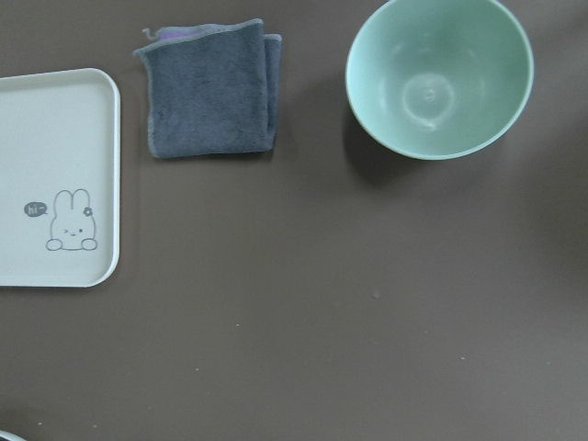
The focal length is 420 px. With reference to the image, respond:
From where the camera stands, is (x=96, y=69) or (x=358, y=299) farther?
(x=96, y=69)

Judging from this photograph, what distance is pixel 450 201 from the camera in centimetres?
36.4

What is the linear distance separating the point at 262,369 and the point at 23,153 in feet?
1.10

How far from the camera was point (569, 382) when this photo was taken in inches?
13.26

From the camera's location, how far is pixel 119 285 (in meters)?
0.42

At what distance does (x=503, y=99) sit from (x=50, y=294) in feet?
1.50

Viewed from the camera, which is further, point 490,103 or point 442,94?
point 442,94

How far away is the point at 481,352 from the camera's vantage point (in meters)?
0.35

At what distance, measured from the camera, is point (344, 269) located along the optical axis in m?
0.38

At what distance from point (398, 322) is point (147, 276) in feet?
0.79

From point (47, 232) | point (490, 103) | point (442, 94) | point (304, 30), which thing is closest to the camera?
point (490, 103)

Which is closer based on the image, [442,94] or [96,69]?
[442,94]

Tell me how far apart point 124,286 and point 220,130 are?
0.18m

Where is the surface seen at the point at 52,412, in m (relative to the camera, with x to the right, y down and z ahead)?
(-0.244, 0.195, 0.426)

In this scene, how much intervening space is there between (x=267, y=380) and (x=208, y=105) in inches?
10.29

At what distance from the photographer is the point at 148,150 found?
422 mm

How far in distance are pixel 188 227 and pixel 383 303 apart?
195mm

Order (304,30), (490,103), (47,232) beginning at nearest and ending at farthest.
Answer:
(490,103)
(304,30)
(47,232)

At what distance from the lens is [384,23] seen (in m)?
0.34

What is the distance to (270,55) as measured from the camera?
392mm

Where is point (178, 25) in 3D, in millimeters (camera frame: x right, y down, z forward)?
(-116, -194, 425)

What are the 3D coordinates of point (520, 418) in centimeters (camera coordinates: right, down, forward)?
(18.2, 16.1, 34.2)

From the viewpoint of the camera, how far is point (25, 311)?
0.44 meters
